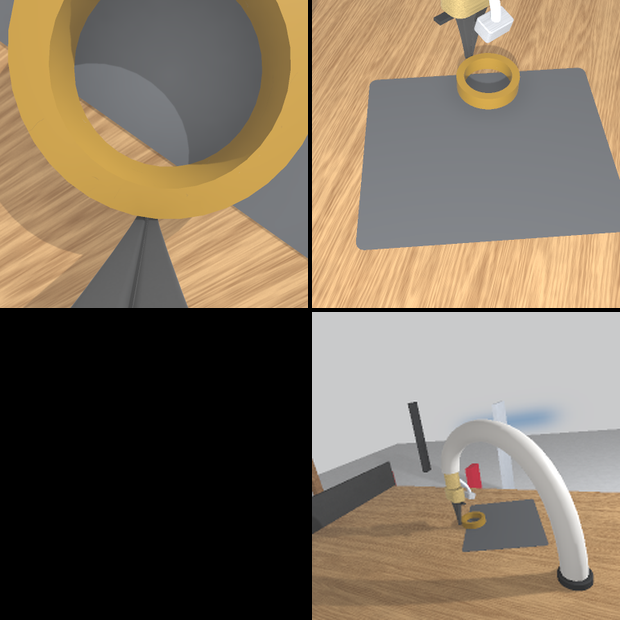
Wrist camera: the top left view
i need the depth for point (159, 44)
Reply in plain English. Roughly 10.0cm from the viewpoint.
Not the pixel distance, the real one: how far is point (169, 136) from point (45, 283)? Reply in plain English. Around 10.0cm.
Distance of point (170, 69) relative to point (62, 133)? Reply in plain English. Close to 4.9cm.
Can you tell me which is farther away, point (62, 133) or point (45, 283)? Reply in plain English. I'd go with point (45, 283).
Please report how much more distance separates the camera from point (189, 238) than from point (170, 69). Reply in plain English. The gap is 2.3cm.
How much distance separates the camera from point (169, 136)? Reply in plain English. The depth is 11.1cm.
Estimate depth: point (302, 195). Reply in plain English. It's 11.7cm away.
